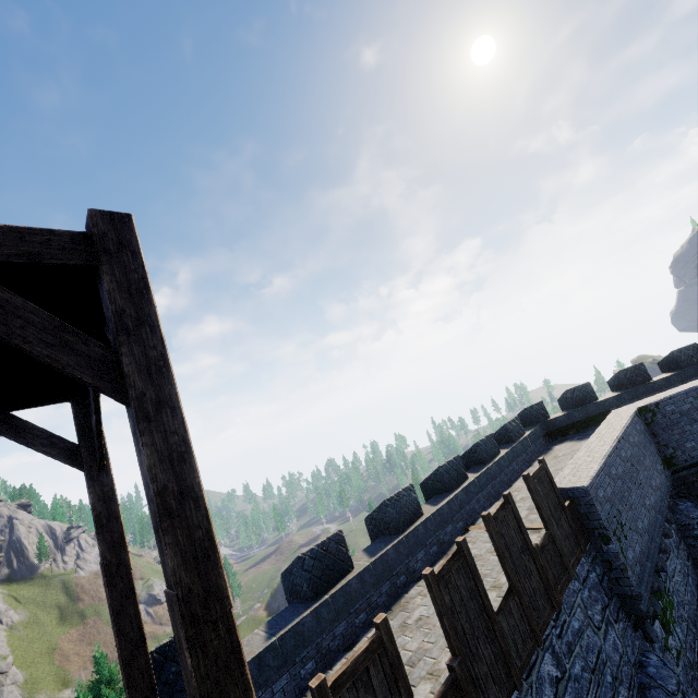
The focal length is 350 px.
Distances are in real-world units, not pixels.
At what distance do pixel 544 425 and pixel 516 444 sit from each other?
12.4ft

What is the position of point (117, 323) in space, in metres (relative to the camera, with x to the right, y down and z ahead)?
(-1.77, -0.20, 2.67)

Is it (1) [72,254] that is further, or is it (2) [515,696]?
(2) [515,696]

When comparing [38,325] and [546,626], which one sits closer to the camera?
[38,325]

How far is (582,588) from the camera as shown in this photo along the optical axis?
7566 millimetres

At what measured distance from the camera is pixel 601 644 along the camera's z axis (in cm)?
721

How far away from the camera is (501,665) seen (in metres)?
5.27

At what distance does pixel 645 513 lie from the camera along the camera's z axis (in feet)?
33.5

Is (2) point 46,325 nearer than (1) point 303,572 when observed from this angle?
Yes

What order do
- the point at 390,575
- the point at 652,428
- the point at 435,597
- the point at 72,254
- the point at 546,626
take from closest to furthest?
the point at 72,254 < the point at 435,597 < the point at 546,626 < the point at 390,575 < the point at 652,428

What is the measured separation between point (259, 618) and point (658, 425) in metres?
85.1

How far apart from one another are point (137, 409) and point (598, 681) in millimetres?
9580

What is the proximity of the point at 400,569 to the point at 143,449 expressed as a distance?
8707 millimetres

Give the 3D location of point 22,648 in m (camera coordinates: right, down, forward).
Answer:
(-57.50, 52.70, 61.44)

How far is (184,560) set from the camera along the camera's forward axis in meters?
2.37

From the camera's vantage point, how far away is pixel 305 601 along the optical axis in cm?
777

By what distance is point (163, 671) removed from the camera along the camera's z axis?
18.9 feet

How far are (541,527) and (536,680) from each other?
4314 mm

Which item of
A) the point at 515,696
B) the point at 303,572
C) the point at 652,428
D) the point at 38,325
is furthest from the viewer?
the point at 652,428

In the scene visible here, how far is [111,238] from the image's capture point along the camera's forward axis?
2.89 meters

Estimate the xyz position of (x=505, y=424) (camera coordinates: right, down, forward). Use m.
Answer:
(7.15, 3.46, 15.95)

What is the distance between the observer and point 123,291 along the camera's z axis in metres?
2.79

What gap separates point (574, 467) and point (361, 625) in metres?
7.13
